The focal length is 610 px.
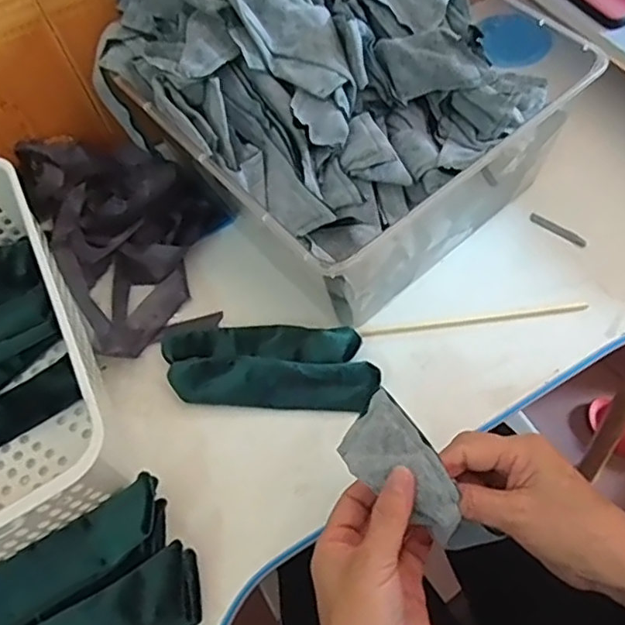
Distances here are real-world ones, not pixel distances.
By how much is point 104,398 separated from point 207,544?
145 millimetres

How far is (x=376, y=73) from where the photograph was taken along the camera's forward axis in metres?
0.50

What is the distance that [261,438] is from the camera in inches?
19.50

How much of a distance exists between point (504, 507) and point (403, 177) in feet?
0.84

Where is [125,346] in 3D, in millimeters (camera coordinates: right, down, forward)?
(-155, 28, 523)

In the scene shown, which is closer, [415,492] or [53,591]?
[415,492]

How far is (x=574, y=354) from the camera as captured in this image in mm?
492

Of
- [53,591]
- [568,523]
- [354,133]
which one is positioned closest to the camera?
[568,523]

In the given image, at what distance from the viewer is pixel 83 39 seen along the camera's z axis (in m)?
0.57

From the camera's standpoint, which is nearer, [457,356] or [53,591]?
[53,591]

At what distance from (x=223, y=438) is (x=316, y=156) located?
23.7 cm

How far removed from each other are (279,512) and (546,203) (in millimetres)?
369

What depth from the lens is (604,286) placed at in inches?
20.29

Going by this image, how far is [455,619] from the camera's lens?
1.603ft

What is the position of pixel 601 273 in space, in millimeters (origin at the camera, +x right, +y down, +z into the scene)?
(255, -34, 522)

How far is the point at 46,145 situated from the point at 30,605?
393 millimetres

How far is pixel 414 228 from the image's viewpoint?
0.48 meters

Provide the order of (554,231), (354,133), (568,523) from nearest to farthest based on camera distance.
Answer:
(568,523) → (354,133) → (554,231)

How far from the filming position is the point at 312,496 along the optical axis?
18.44 inches

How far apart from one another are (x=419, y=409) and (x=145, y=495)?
0.22 m

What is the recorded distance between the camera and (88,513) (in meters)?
0.45

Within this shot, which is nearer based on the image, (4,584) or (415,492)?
(415,492)

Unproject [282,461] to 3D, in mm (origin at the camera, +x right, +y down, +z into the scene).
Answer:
(-23, 116, 485)
